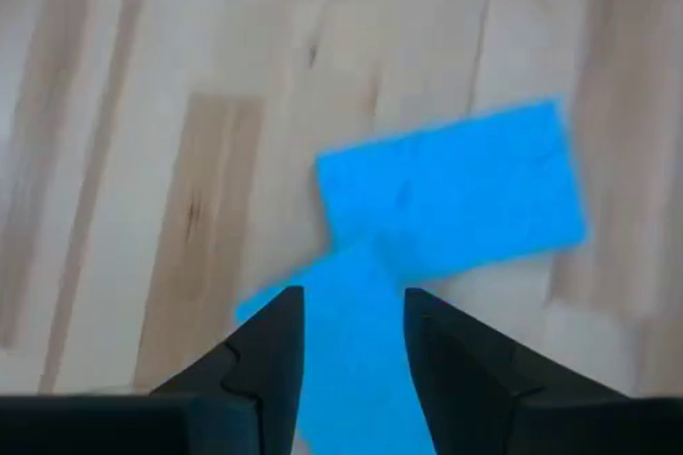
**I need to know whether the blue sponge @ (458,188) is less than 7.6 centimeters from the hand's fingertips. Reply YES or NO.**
NO

